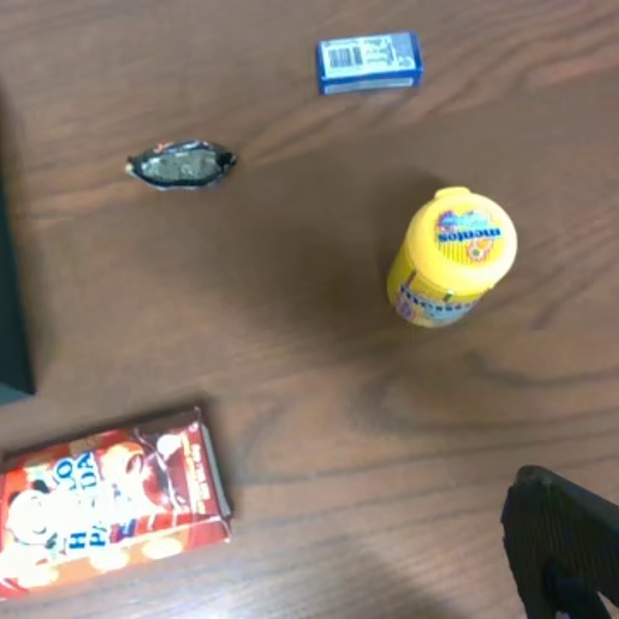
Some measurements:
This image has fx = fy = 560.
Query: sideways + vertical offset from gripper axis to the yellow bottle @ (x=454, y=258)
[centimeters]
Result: right: 11.7, then down: 2.8
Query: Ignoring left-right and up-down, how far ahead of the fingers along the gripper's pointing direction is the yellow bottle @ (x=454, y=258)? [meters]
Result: 0.206
